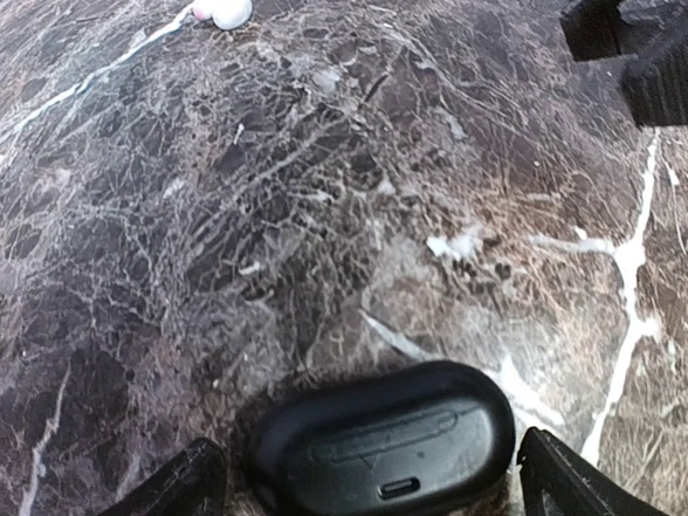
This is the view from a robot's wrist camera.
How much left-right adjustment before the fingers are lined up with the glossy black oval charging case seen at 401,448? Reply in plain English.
Compared with the fingertips, the glossy black oval charging case sits off to the side by 6mm to the right.
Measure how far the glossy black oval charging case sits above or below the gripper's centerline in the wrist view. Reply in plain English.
In the wrist camera image, the vertical offset of the glossy black oval charging case from the gripper's pointing line is 14mm up.
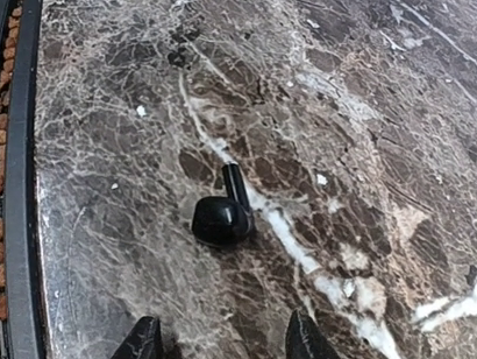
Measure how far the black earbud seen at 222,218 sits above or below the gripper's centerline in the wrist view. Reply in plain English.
In the wrist camera image, the vertical offset of the black earbud seen at 222,218 from the gripper's pointing line is 16mm up.
